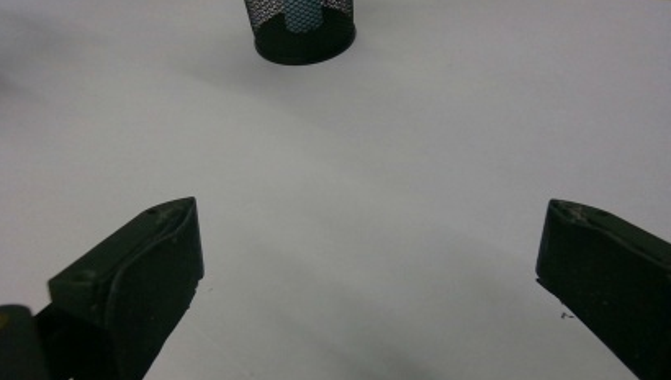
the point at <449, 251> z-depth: 0.161 meters
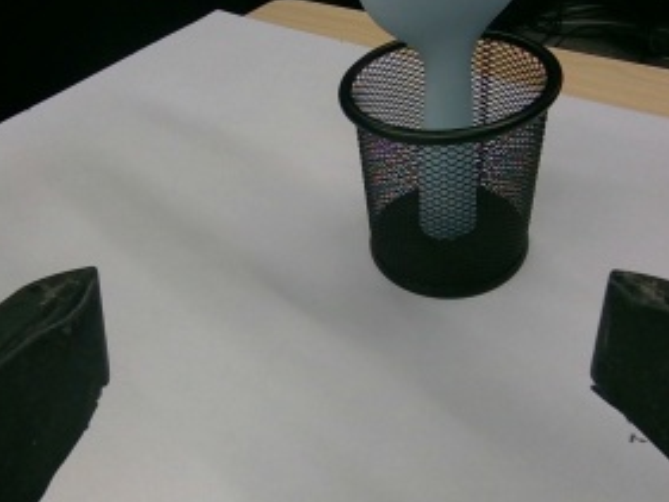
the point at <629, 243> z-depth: 0.268 meters
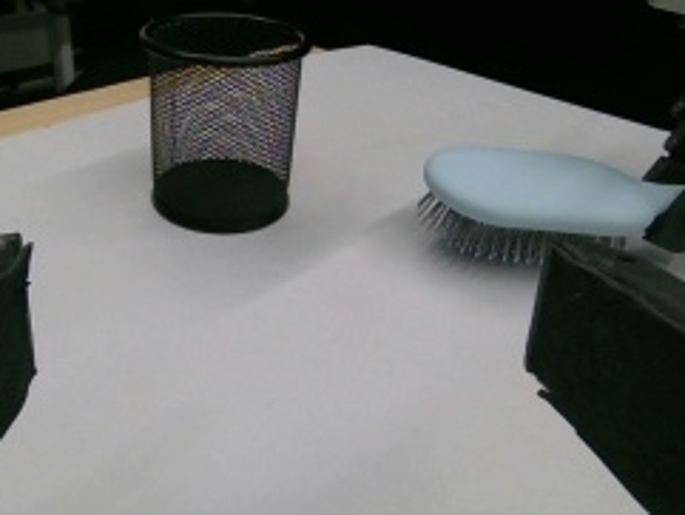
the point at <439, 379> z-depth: 0.273 meters
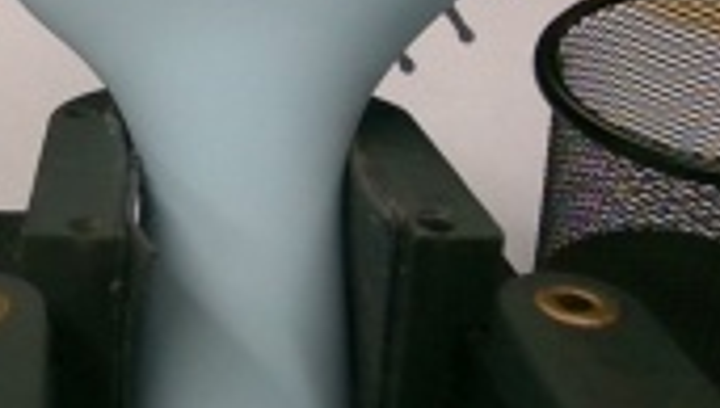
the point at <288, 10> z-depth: 0.083 meters
